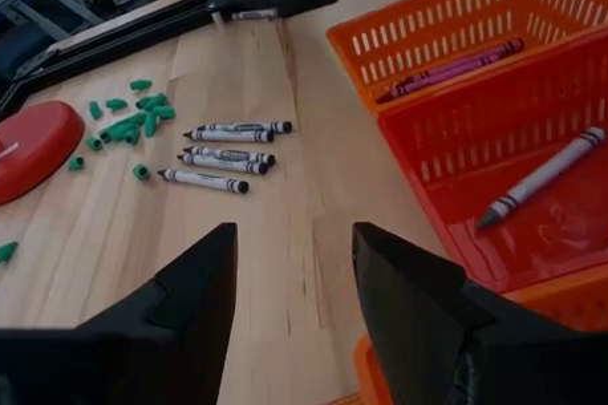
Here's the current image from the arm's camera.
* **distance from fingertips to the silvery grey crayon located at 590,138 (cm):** 20.6
